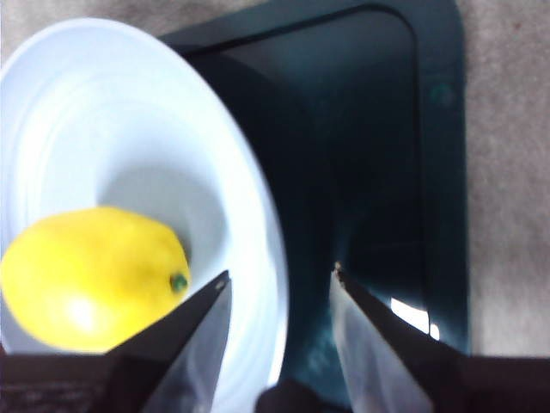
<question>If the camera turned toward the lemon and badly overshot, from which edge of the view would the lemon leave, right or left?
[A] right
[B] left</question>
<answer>[A]</answer>
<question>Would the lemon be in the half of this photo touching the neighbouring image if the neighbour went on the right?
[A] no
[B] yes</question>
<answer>[A]</answer>
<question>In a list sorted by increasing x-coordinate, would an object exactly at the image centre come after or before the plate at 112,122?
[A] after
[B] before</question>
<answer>[A]</answer>
